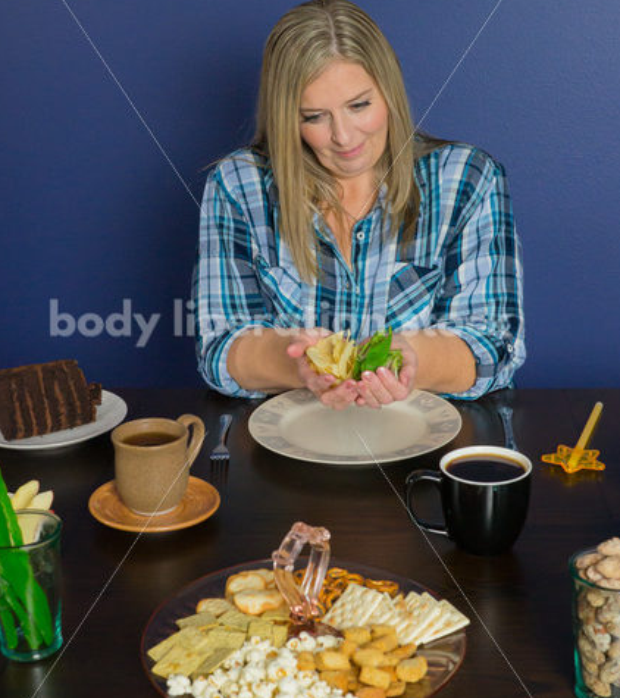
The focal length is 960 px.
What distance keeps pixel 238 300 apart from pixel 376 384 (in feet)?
1.94

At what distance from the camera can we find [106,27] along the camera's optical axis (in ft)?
8.45

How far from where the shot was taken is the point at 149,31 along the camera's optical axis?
2.57 meters

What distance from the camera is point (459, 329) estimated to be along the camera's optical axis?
6.32 feet

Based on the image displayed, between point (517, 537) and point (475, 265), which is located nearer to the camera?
point (517, 537)

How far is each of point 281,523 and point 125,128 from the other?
1700 millimetres

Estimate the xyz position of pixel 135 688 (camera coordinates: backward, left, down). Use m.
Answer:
(-0.96, 0.17, 0.34)

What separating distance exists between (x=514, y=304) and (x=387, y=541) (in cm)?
89

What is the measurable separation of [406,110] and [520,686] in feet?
4.48

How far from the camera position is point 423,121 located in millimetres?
2593

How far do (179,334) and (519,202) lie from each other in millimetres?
1061

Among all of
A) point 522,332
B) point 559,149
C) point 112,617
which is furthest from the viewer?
point 559,149

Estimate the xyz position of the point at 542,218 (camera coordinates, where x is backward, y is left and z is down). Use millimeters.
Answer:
(-2686, -646, -363)

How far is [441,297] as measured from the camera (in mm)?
2060

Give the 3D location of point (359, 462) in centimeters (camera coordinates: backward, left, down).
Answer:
(-144, -7, 17)

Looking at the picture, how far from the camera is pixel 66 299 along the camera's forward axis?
9.36 ft

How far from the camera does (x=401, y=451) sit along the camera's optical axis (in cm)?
148

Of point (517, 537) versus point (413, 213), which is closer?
point (517, 537)

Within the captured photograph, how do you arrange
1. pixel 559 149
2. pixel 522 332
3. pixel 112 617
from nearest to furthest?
pixel 112 617 → pixel 522 332 → pixel 559 149

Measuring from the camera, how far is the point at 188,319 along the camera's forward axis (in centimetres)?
288

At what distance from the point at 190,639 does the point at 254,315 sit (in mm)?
1164

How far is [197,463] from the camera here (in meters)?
1.47
